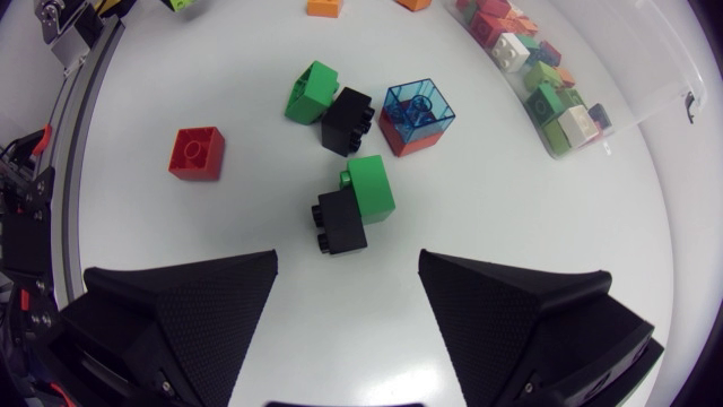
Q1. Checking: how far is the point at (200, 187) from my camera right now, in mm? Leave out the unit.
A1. 160

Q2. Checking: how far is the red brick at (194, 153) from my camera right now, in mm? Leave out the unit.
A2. 152

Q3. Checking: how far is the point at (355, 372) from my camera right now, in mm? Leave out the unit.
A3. 131

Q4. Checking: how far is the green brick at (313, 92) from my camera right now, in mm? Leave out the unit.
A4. 150

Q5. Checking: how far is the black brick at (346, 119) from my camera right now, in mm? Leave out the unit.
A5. 147

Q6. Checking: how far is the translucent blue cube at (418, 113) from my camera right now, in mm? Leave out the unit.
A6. 144

